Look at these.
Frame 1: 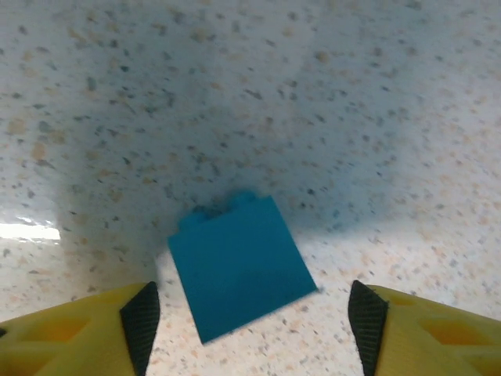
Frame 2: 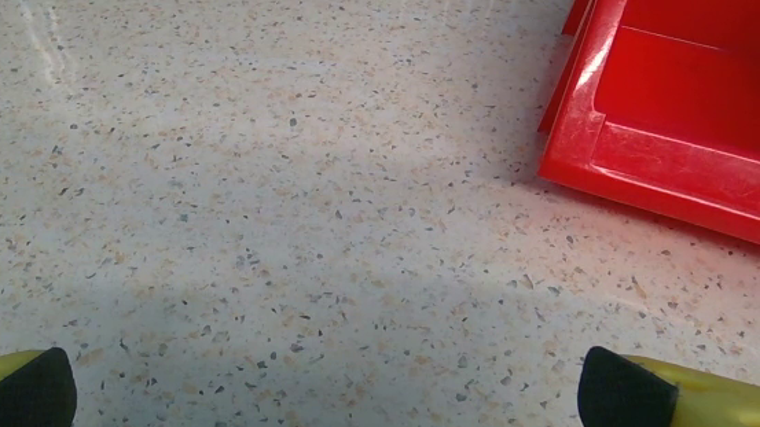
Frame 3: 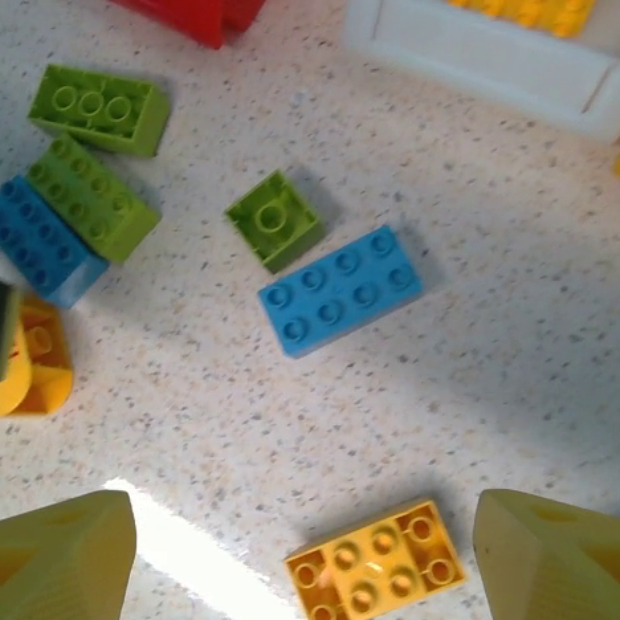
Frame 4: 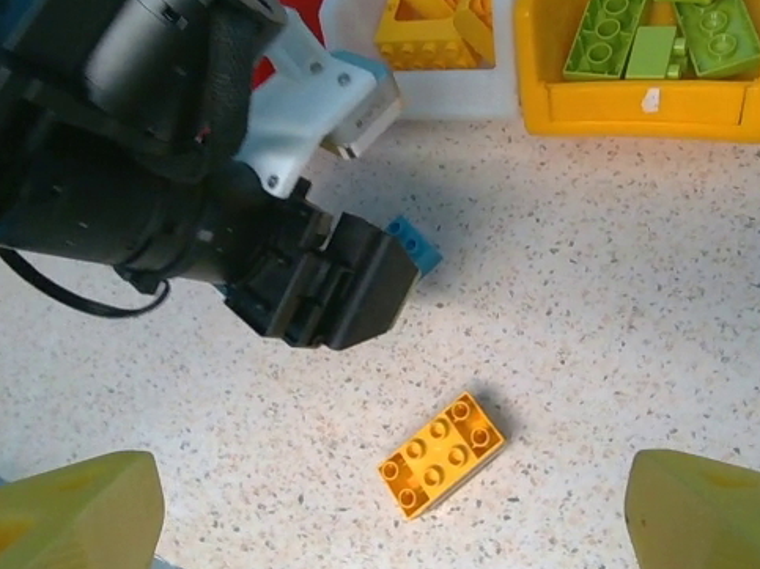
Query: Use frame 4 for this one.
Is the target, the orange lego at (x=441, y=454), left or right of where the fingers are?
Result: Right.
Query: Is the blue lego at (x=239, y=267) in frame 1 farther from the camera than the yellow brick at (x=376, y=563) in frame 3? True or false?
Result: False.
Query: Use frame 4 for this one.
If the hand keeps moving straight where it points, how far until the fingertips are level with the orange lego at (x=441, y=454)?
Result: 6.4 inches.
